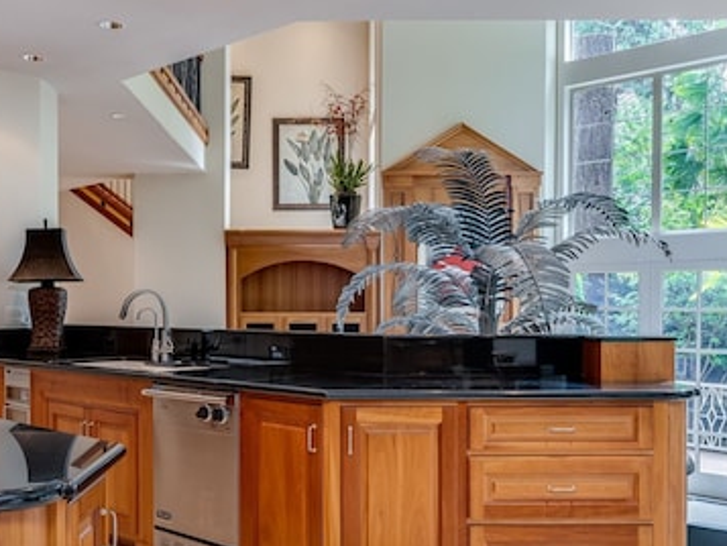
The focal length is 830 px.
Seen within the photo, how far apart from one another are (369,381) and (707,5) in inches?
85.1

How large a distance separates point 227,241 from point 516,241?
12.9 feet

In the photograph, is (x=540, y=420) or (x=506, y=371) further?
(x=506, y=371)

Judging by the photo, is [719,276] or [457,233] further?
[719,276]

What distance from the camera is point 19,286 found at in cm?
459

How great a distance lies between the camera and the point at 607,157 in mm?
7493

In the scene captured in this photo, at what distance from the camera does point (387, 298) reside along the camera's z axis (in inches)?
289

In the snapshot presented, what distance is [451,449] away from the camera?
9.22 feet

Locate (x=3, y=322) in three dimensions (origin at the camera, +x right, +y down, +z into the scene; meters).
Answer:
(-1.97, 0.27, 4.45)

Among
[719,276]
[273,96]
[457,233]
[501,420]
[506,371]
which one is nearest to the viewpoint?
[501,420]

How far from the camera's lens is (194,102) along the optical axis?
7038 millimetres

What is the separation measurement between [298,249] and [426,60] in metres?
2.05

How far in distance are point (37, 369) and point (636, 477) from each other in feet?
8.81

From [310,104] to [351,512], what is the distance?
629 cm

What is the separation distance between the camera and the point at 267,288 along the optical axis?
785cm

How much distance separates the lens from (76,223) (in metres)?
8.12

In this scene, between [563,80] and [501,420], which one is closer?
[501,420]

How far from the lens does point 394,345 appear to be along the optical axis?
344 centimetres

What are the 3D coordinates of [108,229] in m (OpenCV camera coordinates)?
(-2.49, -0.42, 8.03)

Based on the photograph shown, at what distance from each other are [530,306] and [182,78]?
3.97 metres

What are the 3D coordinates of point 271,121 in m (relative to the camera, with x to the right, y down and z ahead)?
(-0.94, -1.54, 8.49)

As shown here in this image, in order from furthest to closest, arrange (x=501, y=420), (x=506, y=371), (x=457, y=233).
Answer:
(x=457, y=233)
(x=506, y=371)
(x=501, y=420)

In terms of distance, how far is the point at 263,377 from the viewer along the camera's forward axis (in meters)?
3.21
